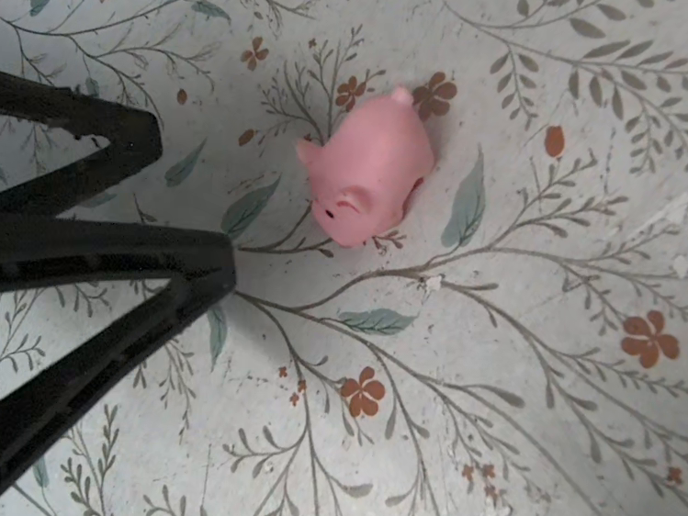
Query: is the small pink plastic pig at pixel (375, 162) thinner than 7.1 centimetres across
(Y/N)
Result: Y.
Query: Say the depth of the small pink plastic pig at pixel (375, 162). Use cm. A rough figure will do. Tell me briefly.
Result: Somewhere near 19 centimetres.
